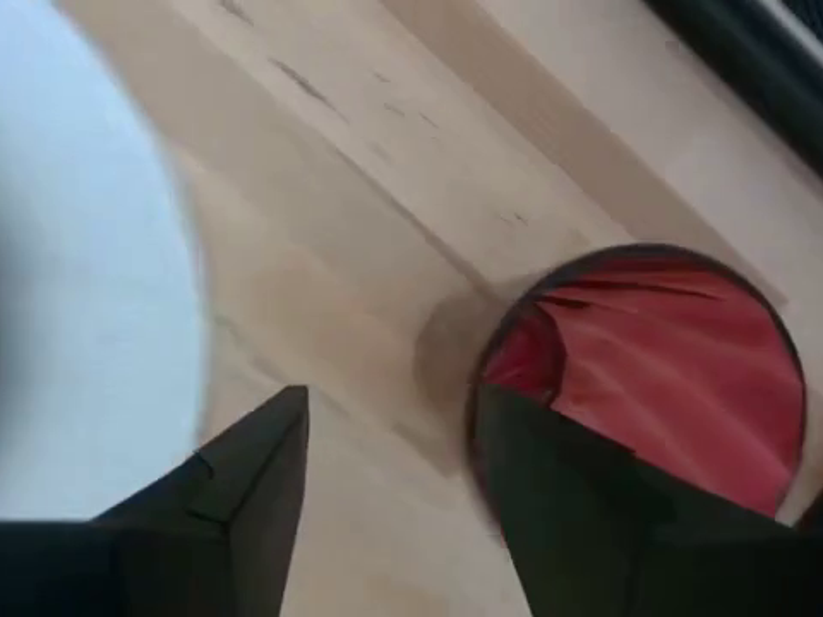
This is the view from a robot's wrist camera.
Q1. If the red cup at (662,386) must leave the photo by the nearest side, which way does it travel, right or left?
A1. Right

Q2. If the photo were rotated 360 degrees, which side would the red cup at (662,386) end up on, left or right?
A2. Right

